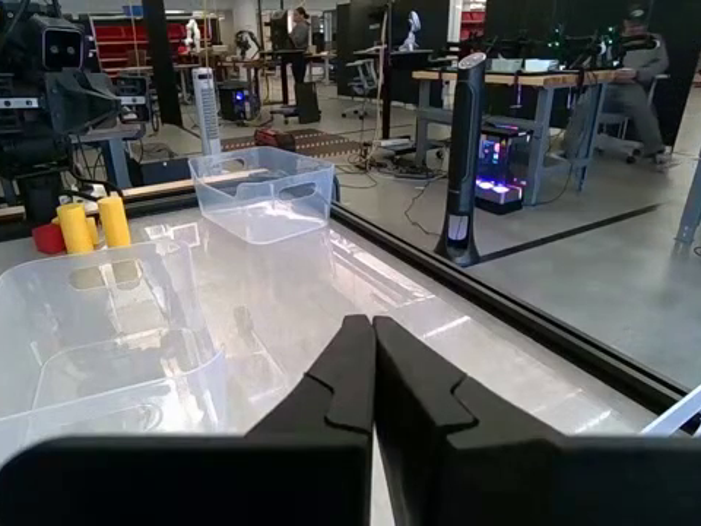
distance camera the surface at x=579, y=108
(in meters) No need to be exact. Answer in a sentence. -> From the look of it, the surface at x=579, y=108 is 3.6 metres from the camera.
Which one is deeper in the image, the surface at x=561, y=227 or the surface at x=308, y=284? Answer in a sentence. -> Given the surface at x=308, y=284 and the surface at x=561, y=227, the farther one from the lens is the surface at x=561, y=227.
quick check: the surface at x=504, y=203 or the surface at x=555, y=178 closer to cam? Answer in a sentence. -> Comparing the surface at x=504, y=203 with the surface at x=555, y=178, the nearer to the camera is the surface at x=504, y=203.
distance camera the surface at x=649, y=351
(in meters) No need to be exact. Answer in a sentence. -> The z-distance from the camera to the surface at x=649, y=351 is 1.9 metres.
